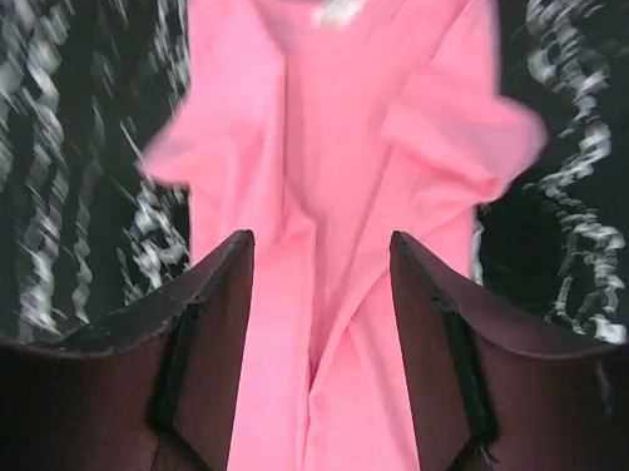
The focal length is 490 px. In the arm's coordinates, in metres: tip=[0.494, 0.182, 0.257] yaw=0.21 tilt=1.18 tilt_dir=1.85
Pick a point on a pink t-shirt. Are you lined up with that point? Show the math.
Pink t-shirt: pixel (322, 137)
Spot straight below the gripper: (375, 297)
Error right in the picture ≈ -0.037 m
Error up in the picture ≈ 0.127 m
Picture right, in the arm's axes = (cos(yaw), sin(yaw)) = (cos(0.21), sin(0.21)) = (0.978, 0.208)
Picture up, in the arm's axes = (-sin(yaw), cos(yaw)) = (-0.208, 0.978)
Move = error right × picture right + error up × picture up = -0.037 × (0.978, 0.208) + 0.127 × (-0.208, 0.978) = (-0.063, 0.117) m
New position = tip + move = (0.494, 0.182) + (-0.063, 0.117) = (0.431, 0.299) m
Distance to move = √((-0.063)² + 0.117²) = 0.133 m
Lined up (within 0.02 m)? 0.133 ≥ 0.02, so no
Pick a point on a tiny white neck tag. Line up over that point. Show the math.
Tiny white neck tag: pixel (343, 3)
Spot straight below the gripper: (375, 297)
Error right in the picture ≈ -0.017 m
Error up in the picture ≈ 0.251 m
Picture right, in the arm's axes = (cos(yaw), sin(yaw)) = (cos(0.21), sin(0.21)) = (0.978, 0.208)
Picture up, in the arm's axes = (-sin(yaw), cos(yaw)) = (-0.208, 0.978)
Move = error right × picture right + error up × picture up = -0.017 × (0.978, 0.208) + 0.251 × (-0.208, 0.978) = (-0.069, 0.242) m
New position = tip + move = (0.494, 0.182) + (-0.069, 0.242) = (0.425, 0.424) m
Distance to move = √((-0.069)² + 0.242²) = 0.252 m
Lined up to begin with (within 0.02 m)? 0.252 ≥ 0.02, so no
